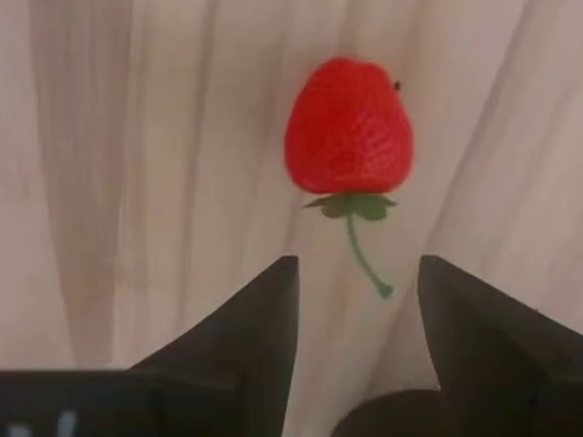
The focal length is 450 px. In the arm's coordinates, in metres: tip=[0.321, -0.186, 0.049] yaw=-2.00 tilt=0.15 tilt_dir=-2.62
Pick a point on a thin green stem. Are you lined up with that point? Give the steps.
Thin green stem: at (383, 286)
Spot straight below the gripper: (342, 204)
Gap right in the image: about 0.024 m
Gap up in the image: about -0.057 m
Image right, in the arm's axes = (cos(yaw), sin(yaw)) = (cos(-2.00), sin(-2.00)) = (-0.416, -0.909)
Image up, in the arm's axes = (-sin(yaw), cos(yaw)) = (0.909, -0.416)
Move = gap right * image right + gap up * image up = 0.024 * (-0.416, -0.909) + (-0.057) * (0.909, -0.416) = (-0.062, 0.002) m
New position = tip + move = (0.321, -0.186) + (-0.062, 0.002) = (0.259, -0.184) m
Length of the move = sqrt((-0.062)^2 + 0.002^2) = 0.062 m
Lined up (within 0.02 m)? 0.062 >= 0.02, so no
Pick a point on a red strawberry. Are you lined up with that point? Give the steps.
Red strawberry: at (348, 134)
Spot straight below the gripper: (342, 204)
Gap right in the image: about 0.000 m
Gap up in the image: about 0.025 m
Image right, in the arm's axes = (cos(yaw), sin(yaw)) = (cos(-2.00), sin(-2.00)) = (-0.416, -0.909)
Image up, in the arm's axes = (-sin(yaw), cos(yaw)) = (0.909, -0.416)
Move = gap right * image right + gap up * image up = 0.000 * (-0.416, -0.909) + 0.025 * (0.909, -0.416) = (0.023, -0.010) m
New position = tip + move = (0.321, -0.186) + (0.023, -0.010) = (0.344, -0.196) m
Length of the move = sqrt(0.023^2 + (-0.010)^2) = 0.025 m
Lined up (within 0.02 m)? 0.025 >= 0.02, so no
